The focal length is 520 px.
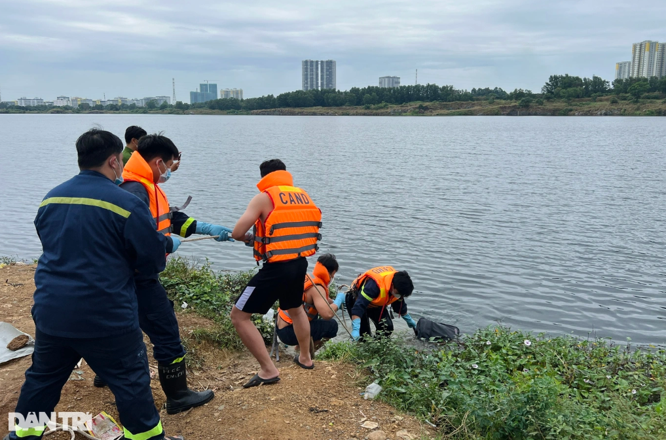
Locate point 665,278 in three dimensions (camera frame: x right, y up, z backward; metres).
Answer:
(6.76, -1.19, -10.65)

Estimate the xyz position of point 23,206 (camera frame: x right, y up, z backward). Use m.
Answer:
(-10.58, 0.46, -17.88)

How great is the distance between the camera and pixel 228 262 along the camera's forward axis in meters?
11.9

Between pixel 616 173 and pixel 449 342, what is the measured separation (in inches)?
840

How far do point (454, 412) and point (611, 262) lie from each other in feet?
29.7

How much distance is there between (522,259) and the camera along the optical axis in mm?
12141

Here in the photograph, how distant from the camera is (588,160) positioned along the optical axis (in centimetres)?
2984

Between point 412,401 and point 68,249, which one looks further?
point 412,401

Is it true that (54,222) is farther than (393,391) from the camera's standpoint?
No

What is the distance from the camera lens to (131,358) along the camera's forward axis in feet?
10.3

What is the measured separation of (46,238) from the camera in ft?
9.82

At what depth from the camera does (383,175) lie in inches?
1006

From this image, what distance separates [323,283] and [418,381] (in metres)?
2.14

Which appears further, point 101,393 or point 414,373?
point 414,373

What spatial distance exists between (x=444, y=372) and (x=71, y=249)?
349 centimetres

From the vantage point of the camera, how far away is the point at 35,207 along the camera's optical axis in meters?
17.9

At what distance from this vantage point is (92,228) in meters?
2.93

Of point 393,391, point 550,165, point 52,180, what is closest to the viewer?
point 393,391

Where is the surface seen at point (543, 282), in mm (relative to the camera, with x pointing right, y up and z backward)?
(4288, -1276, -10672)

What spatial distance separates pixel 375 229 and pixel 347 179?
981cm

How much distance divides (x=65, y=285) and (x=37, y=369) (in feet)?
2.06

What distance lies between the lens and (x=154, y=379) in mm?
4891

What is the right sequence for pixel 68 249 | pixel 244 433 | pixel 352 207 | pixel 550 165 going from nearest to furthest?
1. pixel 68 249
2. pixel 244 433
3. pixel 352 207
4. pixel 550 165
